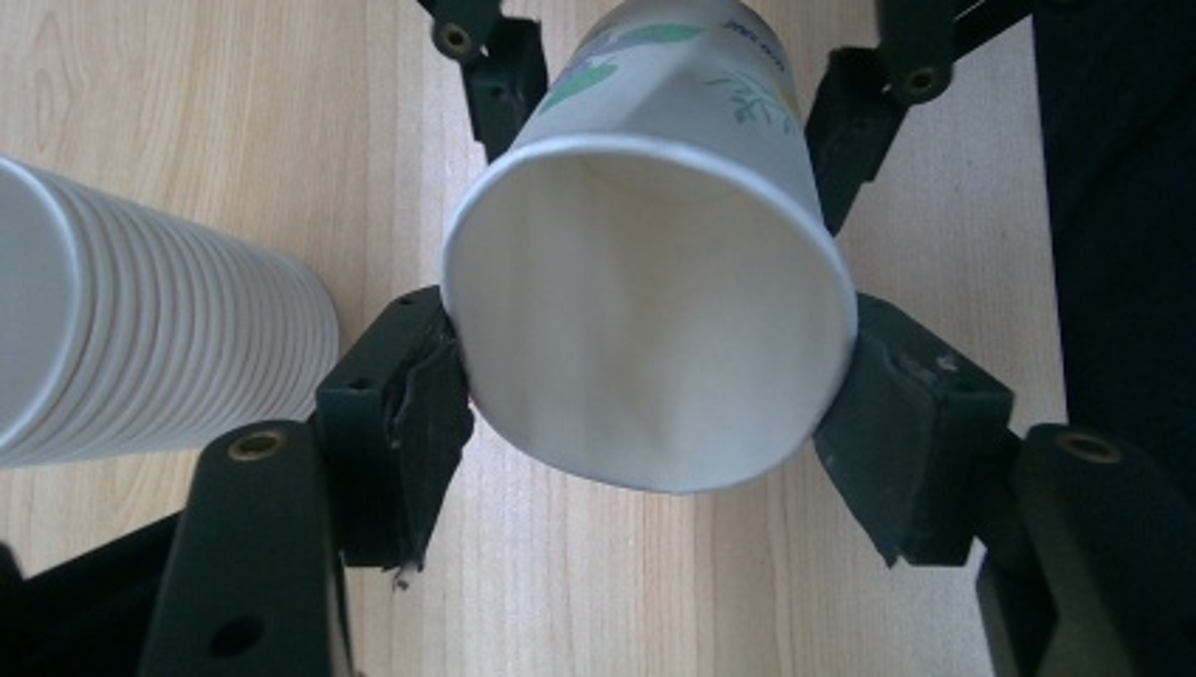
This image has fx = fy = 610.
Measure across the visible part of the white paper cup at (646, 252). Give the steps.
Real size ~ 5.2 cm
Edges: (450, 309), (816, 204)
Apparent size = sqrt((816 - 450)**2 + (309 - 204)**2) = 381 px
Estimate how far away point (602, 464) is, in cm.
10.1
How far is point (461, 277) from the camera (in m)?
0.088
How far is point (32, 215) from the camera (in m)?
0.128
